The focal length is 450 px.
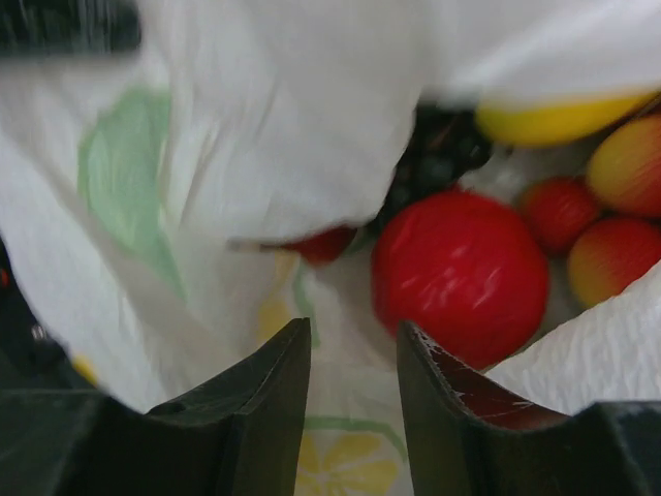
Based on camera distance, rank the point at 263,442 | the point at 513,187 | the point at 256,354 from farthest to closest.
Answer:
the point at 513,187 > the point at 256,354 > the point at 263,442

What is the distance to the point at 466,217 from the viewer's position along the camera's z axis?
17.2cm

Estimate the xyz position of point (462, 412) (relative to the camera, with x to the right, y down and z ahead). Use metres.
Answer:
(0.021, 0.026, 0.070)

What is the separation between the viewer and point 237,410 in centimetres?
7.2

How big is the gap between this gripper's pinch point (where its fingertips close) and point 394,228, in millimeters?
56

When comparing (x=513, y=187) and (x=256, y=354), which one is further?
(x=513, y=187)

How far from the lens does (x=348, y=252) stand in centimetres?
21.9

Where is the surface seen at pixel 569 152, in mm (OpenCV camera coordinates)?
(113, -45, 205)

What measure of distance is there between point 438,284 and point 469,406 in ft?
0.302

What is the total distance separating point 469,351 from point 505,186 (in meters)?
0.093

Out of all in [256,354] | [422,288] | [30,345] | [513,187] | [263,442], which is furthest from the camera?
[30,345]

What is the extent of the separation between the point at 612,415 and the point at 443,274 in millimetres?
135

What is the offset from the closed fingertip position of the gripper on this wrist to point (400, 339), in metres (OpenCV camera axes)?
(0.014, 0.000, -0.012)

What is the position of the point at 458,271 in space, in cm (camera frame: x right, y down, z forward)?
(4.7, 0.9, 16.3)

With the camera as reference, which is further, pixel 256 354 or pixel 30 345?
pixel 30 345

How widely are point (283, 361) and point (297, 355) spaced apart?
20 mm

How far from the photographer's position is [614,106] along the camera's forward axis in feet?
0.496

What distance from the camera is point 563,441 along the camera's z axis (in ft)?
0.123

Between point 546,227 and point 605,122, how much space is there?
0.050m

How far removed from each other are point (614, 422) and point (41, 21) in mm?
110

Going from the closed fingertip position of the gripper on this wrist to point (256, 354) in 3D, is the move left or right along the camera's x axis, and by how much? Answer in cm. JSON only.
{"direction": "left", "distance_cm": 2.4}

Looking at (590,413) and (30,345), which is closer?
(590,413)

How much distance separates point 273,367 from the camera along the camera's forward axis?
0.320 feet

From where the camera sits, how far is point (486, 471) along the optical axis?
0.050 metres

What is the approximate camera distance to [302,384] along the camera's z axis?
0.423 feet

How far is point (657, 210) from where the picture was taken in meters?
0.156

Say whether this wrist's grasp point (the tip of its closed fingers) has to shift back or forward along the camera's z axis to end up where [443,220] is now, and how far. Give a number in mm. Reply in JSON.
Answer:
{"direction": "forward", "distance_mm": 26}
